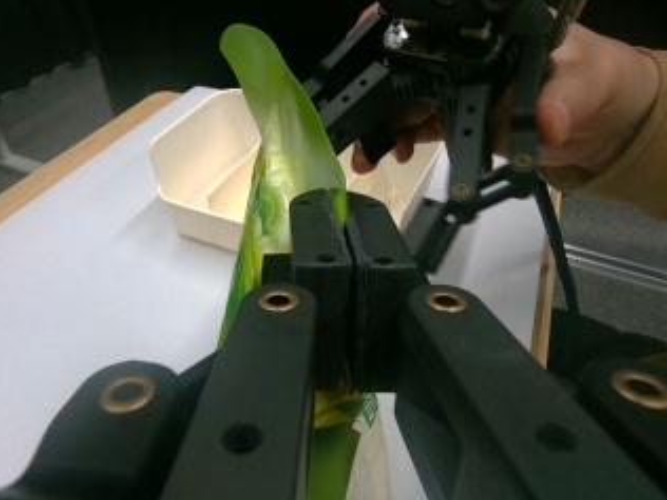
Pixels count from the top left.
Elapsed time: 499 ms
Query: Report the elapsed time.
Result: The elapsed time is 499 ms.
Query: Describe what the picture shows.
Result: A black gripper holds a green and yellow plastic package over a white table with a cream-coloured tray, while a person's hand is beside a second black gripper behind it.
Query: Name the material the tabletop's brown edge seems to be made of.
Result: Light brown wood
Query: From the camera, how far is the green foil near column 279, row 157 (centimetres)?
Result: 13.0
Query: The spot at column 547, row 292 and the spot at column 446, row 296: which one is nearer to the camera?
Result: spot at column 446, row 296
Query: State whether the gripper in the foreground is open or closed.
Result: The gripper in the foreground is closed.
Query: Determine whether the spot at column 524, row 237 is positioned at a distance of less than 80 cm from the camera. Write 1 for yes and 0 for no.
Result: 1
